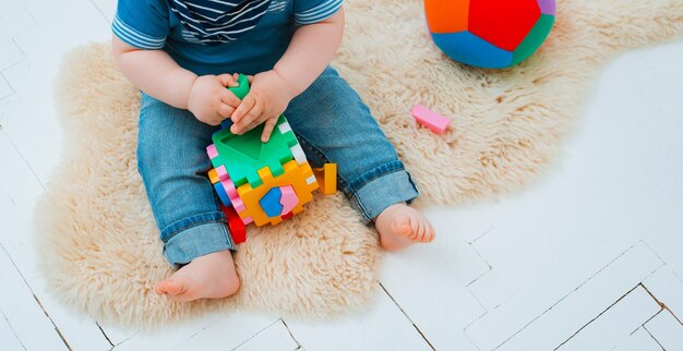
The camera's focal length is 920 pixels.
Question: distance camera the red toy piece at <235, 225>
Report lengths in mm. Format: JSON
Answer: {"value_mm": 1133}

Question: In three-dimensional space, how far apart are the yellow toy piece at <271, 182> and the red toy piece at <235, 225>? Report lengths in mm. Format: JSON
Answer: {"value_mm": 93}

